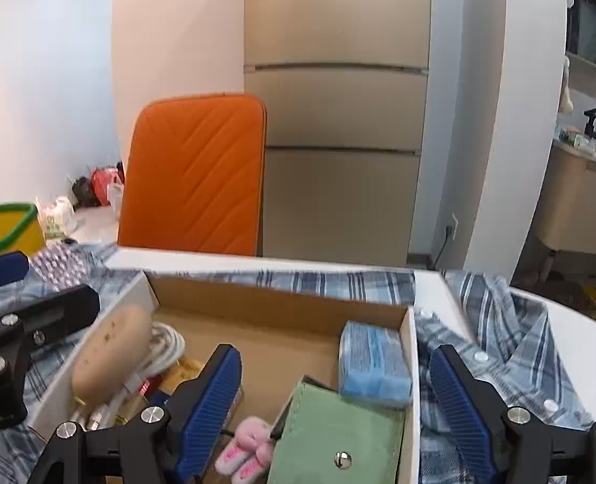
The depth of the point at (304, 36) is 758 mm.
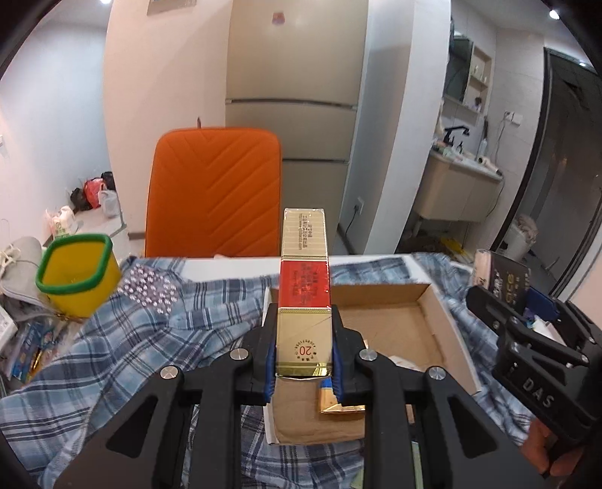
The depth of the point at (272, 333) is 88 mm.
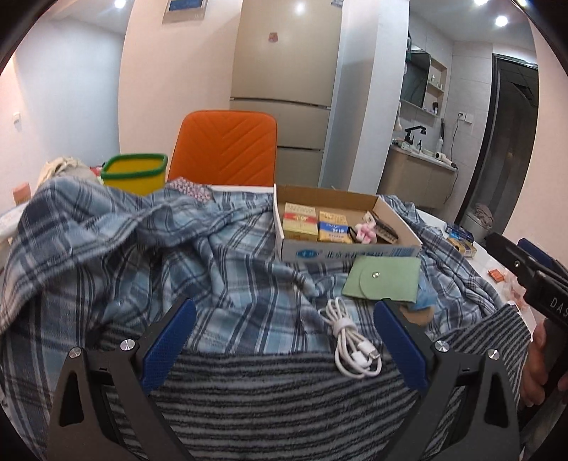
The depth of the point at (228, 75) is 1158 mm.
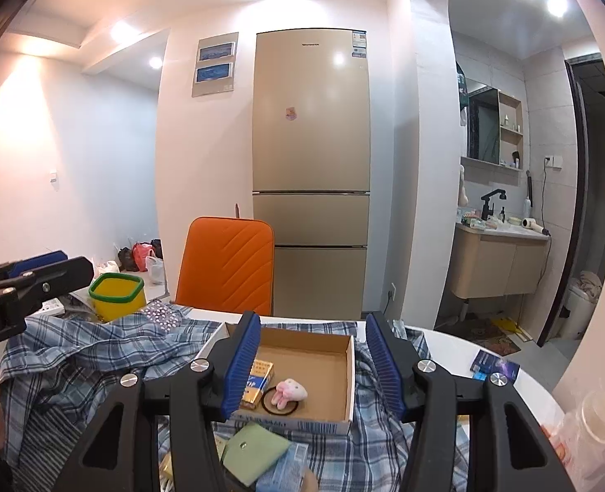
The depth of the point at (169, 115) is 1481 mm.
